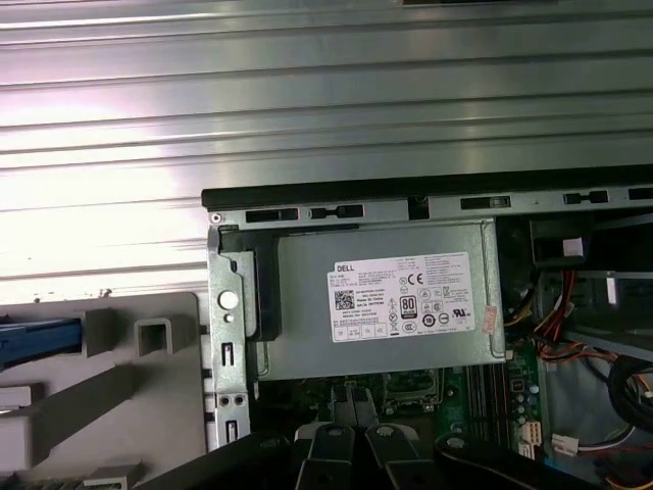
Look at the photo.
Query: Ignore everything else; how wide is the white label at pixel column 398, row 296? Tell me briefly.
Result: Around 4.3 cm across.
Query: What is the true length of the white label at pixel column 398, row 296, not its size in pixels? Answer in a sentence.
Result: It's 7.6 cm long.
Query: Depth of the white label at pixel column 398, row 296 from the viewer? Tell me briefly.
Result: Looks like 21.7 cm.
